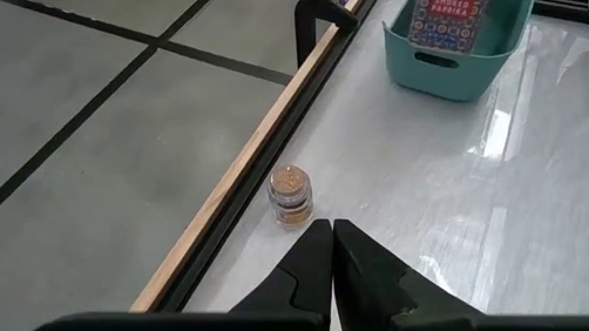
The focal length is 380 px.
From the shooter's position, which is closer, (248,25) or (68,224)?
(68,224)

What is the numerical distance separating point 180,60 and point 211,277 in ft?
5.83

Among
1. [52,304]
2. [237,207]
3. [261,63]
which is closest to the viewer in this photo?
[237,207]

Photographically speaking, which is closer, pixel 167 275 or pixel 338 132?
pixel 167 275

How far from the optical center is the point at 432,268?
34.1 centimetres

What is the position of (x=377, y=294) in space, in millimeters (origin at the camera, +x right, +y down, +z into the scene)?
(14, 22, 64)

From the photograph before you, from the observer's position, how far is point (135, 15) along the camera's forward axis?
2224 millimetres

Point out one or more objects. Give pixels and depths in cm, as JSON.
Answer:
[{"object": "black frame rail", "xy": [306, 8], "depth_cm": 54.9}, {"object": "tan-brown jar", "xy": [290, 196], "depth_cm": 33.7}]

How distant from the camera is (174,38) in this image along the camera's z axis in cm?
205.3

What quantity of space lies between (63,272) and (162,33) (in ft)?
4.43

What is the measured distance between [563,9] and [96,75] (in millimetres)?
1976

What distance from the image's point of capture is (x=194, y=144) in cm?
158.8

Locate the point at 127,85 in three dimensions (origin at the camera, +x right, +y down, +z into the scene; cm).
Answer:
(-81.3, -39.0, 185.8)

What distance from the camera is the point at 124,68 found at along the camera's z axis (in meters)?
1.94

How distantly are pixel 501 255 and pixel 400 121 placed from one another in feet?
0.59

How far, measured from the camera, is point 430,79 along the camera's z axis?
43.6 cm

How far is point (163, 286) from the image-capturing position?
33.8cm

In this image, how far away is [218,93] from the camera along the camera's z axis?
5.767 ft
